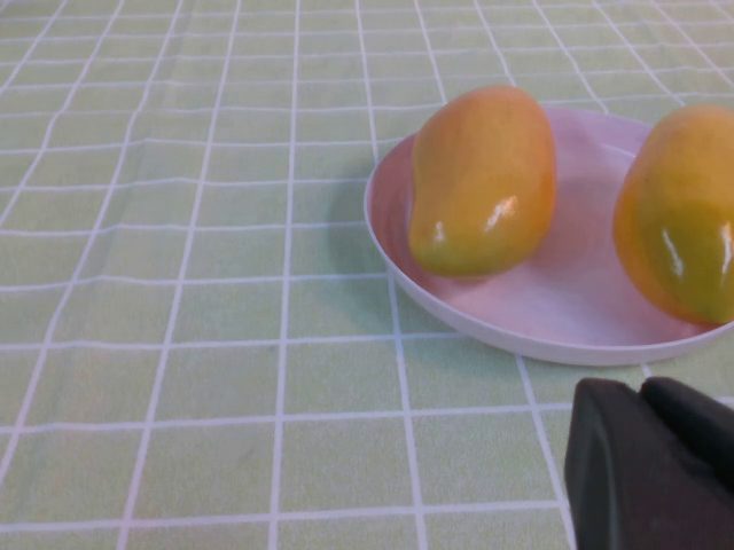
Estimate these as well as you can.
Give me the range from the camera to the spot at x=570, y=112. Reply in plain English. About 15.2 in from the camera.
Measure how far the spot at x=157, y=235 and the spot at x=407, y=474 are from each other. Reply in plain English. Estimated: 7.0 in.
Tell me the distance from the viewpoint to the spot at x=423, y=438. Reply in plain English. Approximately 9.9 in.
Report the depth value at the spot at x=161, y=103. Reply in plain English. Around 17.4 in.
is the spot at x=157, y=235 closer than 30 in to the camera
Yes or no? yes
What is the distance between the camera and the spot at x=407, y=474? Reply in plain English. It's 9.4 in away.
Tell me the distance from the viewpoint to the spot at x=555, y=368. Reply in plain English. 10.8 in or so.
